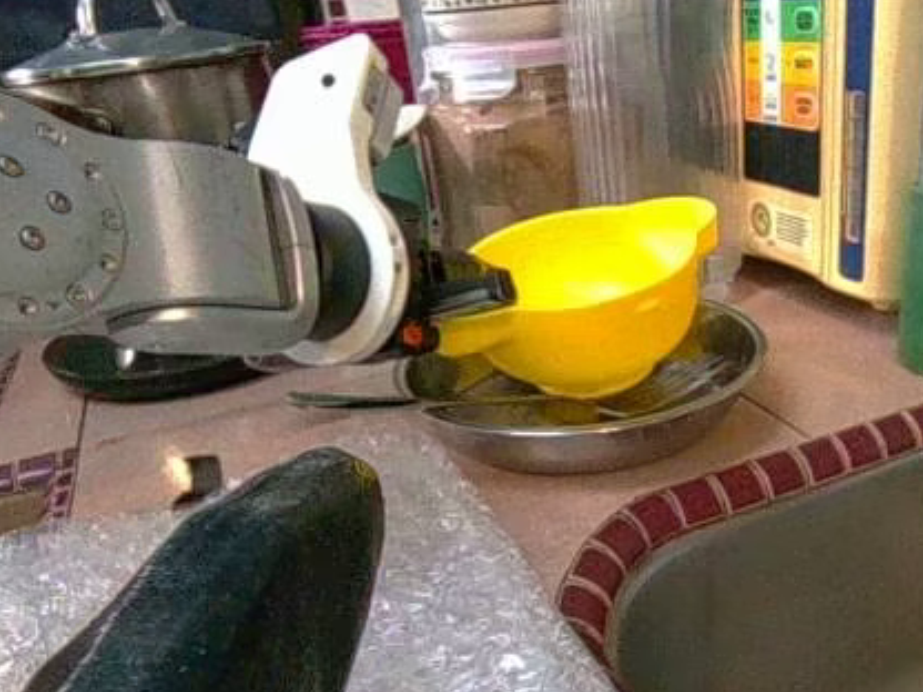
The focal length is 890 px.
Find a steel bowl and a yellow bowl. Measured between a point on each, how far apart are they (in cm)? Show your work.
Steel bowl: at (533, 438), depth: about 33.5 cm
Yellow bowl: at (606, 276), depth: about 41.7 cm
Difference across the image: about 8.2 cm
Depth difference = 41.7 - 33.5 = 8.2 cm
Straight-line distance = sqrt(difference across the image^2 + depth difference^2) = sqrt(8.2^2 + 8.2^2) = 11.6 cm
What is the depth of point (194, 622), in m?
0.064
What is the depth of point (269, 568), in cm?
7.2
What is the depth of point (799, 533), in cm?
35.2
